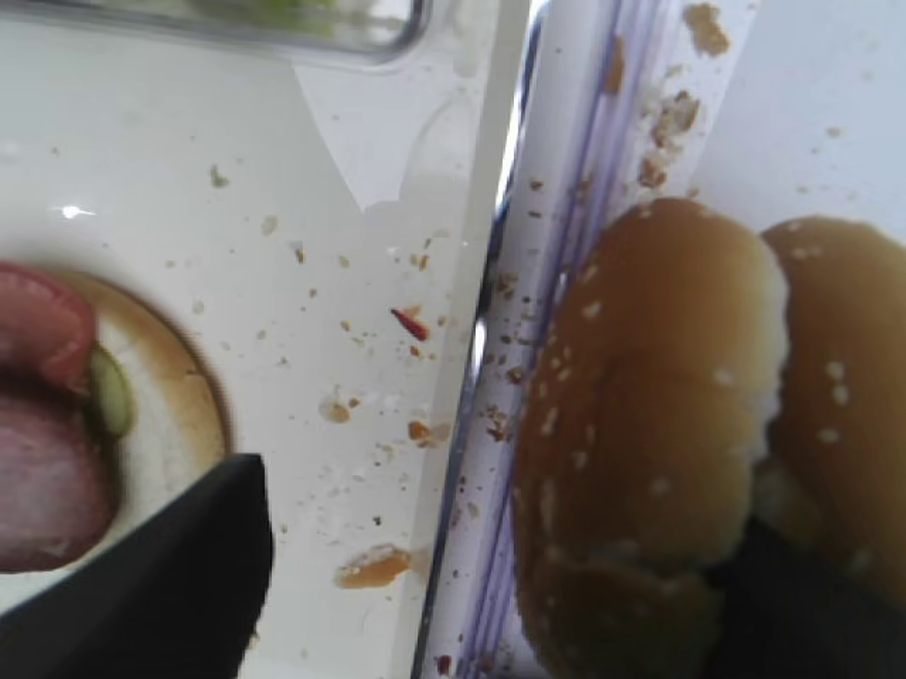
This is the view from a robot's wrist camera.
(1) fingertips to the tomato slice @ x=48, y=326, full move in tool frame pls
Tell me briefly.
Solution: 95 mm left, 13 mm up and 53 mm forward to reach the tomato slice @ x=48, y=326.
